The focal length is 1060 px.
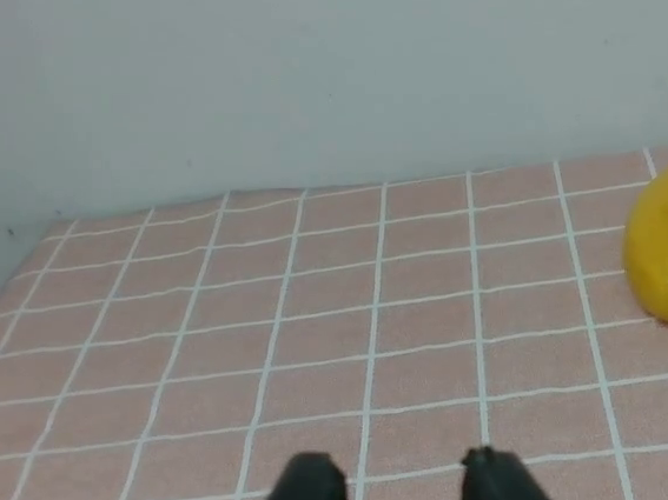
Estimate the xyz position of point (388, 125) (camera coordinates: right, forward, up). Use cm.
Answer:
(2.9, 57.0, 6.7)

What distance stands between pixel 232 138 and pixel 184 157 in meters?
0.030

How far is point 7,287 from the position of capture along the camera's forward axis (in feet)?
1.769

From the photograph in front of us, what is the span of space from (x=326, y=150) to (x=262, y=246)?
85 millimetres

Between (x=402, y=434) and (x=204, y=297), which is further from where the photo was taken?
(x=204, y=297)

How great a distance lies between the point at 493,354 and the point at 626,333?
0.053 meters

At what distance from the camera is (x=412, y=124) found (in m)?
0.568

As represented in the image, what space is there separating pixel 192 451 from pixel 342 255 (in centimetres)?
13.5

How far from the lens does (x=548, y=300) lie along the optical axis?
440 mm

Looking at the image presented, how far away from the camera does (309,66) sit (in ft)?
1.826

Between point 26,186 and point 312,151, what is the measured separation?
0.166 meters

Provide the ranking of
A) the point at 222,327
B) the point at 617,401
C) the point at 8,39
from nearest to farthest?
the point at 617,401 < the point at 222,327 < the point at 8,39

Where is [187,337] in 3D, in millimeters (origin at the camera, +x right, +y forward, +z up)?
(-64, 470, -38)

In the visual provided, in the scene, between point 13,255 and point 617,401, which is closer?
point 617,401

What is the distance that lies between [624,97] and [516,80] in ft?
0.187

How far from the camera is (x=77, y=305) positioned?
509 millimetres

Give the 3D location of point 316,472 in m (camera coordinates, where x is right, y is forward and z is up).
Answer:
(-0.002, 0.108, -0.023)

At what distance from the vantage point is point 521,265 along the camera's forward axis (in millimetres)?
465

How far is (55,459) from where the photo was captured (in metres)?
0.416

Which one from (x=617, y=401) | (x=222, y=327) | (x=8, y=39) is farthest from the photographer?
(x=8, y=39)

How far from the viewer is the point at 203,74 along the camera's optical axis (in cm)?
56.5

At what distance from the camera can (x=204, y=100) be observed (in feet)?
1.882

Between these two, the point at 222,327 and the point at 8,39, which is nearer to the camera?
the point at 222,327
